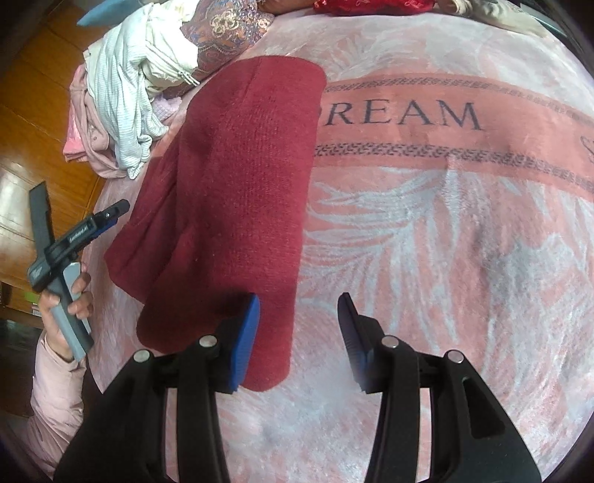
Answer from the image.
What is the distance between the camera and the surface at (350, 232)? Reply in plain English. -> Roughly 172 millimetres from the viewpoint.
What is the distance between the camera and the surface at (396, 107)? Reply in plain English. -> Roughly 182 millimetres from the viewpoint.
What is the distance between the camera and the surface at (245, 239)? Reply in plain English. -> Roughly 129 millimetres from the viewpoint.
